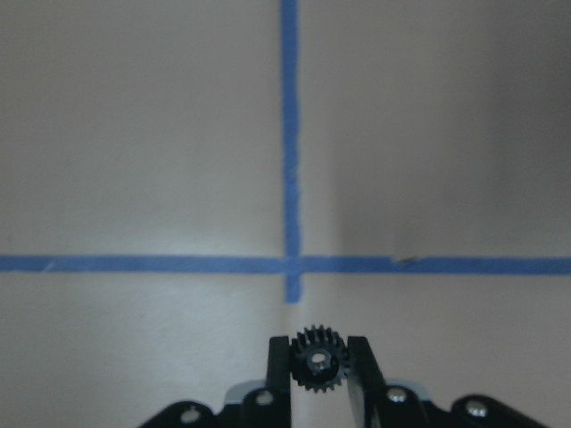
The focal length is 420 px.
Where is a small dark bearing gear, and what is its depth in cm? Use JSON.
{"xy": [319, 354], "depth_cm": 15.3}
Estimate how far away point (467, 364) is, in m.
0.233
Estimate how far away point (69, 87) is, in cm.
23.8
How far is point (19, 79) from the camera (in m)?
0.239
